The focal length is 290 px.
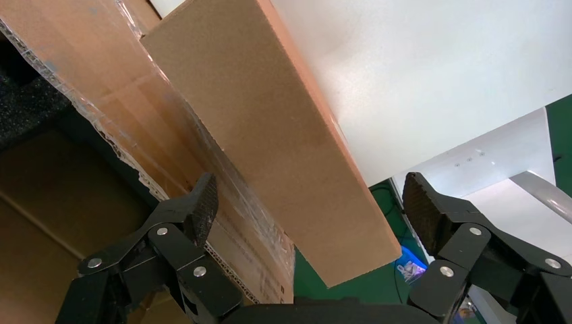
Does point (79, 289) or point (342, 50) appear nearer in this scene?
point (79, 289)

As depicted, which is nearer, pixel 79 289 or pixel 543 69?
pixel 79 289

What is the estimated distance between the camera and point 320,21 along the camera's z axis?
0.311 metres

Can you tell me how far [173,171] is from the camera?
228 mm

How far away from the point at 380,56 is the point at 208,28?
26.8 centimetres

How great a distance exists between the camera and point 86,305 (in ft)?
0.249

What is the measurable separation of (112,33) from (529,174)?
3.243ft

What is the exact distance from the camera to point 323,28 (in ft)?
1.034

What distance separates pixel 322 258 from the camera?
18.8cm

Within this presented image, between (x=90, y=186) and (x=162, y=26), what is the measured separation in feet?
1.427

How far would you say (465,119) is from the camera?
1.283 feet

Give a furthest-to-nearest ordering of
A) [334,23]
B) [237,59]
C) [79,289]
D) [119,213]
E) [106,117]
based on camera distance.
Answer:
1. [119,213]
2. [334,23]
3. [106,117]
4. [237,59]
5. [79,289]

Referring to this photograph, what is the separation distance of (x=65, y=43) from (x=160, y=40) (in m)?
0.107

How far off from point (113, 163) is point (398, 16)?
18.38 inches

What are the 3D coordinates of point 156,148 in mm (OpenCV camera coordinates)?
(-98, -13, 220)

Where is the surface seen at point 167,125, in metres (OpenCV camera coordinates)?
(-0.101, -0.034, 0.248)

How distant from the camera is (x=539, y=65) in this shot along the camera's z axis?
1.160ft

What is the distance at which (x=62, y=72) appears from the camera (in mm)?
170

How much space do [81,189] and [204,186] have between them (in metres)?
0.411

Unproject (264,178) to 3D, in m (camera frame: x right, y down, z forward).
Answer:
(-0.012, 0.007, 0.158)

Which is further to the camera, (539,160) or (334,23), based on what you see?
(539,160)

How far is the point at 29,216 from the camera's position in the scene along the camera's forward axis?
1.258ft

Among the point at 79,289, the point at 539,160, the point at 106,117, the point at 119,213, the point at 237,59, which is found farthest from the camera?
the point at 539,160
